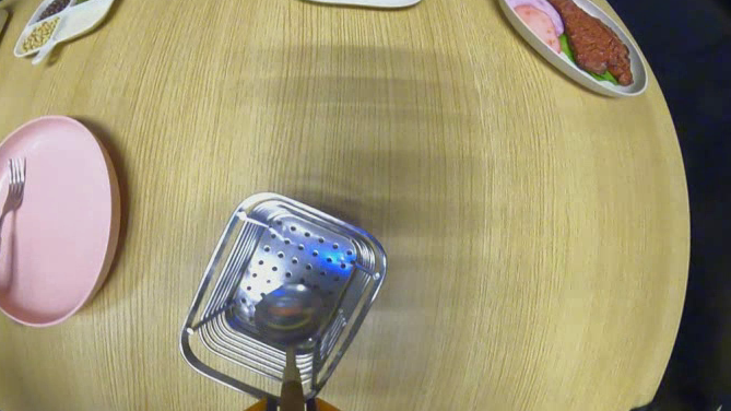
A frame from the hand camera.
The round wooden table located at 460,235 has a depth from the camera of 27 centimeters.
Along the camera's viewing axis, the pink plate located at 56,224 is 23 centimeters out.
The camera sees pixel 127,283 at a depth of 24 centimeters.
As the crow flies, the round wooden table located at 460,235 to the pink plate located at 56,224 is 34 centimeters.
